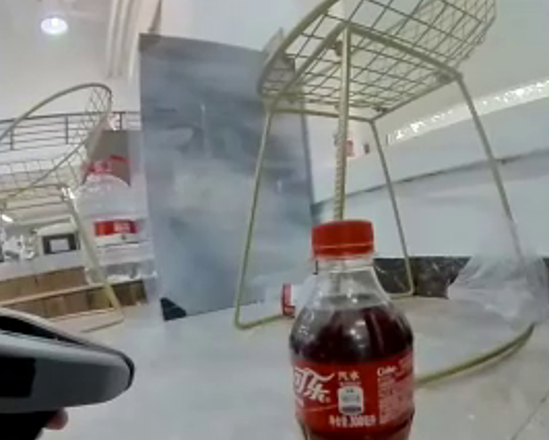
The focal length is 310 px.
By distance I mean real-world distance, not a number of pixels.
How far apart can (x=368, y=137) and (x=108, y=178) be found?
1.024m

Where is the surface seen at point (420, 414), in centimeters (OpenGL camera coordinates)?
(12.2, -15.6, -20.6)

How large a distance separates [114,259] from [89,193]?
284 millimetres

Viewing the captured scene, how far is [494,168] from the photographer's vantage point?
45.3 centimetres

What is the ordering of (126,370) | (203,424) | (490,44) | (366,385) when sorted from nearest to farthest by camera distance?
(366,385) < (126,370) < (203,424) < (490,44)

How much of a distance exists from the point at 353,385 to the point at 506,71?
0.922 meters

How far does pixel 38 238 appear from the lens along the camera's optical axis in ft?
6.067

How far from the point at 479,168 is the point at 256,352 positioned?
557 mm

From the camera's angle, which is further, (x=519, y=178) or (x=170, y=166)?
(x=170, y=166)

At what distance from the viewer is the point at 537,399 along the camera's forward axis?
0.185 m

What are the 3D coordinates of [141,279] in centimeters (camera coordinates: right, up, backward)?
(-55.6, -23.0, -123.8)

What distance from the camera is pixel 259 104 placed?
972mm

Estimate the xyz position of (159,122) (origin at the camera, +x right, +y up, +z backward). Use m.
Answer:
(-0.299, 0.263, -0.826)

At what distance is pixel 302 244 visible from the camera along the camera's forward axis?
3.233ft

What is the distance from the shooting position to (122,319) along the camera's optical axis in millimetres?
849

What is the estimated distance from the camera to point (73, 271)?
1.345m

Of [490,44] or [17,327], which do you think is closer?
[17,327]

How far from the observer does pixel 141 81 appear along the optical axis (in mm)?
816

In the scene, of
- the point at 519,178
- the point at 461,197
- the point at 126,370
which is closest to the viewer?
the point at 126,370

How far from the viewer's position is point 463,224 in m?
0.599

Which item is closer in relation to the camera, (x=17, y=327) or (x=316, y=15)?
(x=17, y=327)

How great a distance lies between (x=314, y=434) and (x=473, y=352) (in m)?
0.311

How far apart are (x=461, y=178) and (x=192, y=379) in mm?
632
